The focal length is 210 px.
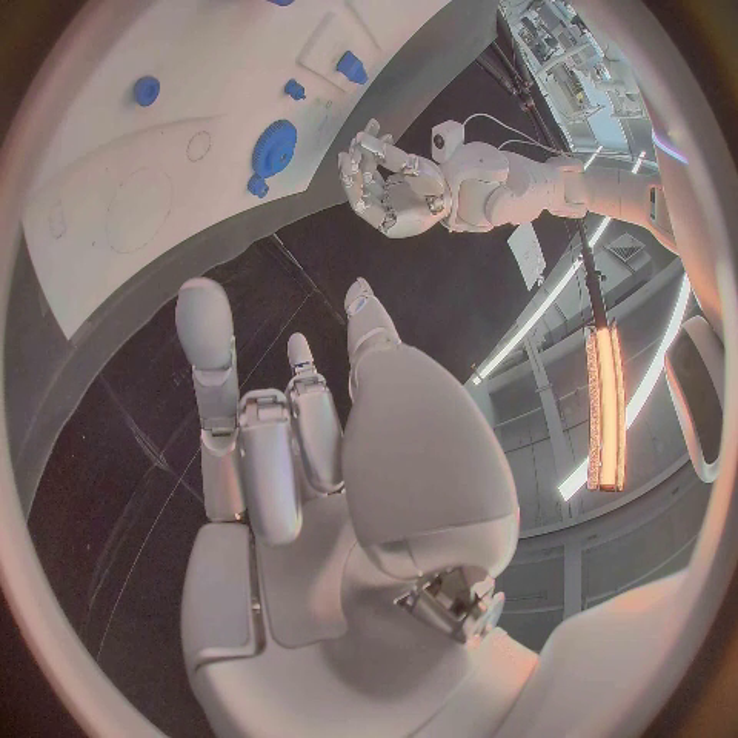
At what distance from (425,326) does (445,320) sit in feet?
0.397

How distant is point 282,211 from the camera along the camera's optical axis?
34.0cm

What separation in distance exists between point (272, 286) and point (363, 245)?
18.61 inches

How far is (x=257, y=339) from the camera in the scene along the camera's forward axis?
0.797 m

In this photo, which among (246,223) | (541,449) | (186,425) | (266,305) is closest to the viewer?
(246,223)

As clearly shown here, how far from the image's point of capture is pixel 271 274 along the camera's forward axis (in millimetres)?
910

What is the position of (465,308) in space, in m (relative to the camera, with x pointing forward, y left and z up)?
(1.085, -0.577, 0.273)

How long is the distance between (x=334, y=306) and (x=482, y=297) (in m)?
0.838

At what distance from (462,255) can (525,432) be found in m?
2.385

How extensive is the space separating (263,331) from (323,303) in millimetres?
384

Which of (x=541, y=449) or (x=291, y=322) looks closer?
(x=291, y=322)

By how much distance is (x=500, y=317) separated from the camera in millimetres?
1094

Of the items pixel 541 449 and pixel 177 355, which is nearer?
pixel 177 355

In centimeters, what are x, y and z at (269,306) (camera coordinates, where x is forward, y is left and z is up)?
(87.2, 42.5, 22.3)

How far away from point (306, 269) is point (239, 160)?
90.6 cm

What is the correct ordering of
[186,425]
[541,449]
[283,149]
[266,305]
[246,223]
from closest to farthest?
[283,149], [246,223], [186,425], [266,305], [541,449]

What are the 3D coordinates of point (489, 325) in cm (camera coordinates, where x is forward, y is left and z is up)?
(111.7, -76.4, 20.9)

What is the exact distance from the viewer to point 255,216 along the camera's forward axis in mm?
271

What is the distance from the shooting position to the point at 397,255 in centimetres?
99.1

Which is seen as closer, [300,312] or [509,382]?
[300,312]

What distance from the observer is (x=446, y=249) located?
0.975 meters

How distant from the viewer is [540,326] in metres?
2.315

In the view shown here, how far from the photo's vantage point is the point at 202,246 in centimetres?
20.3
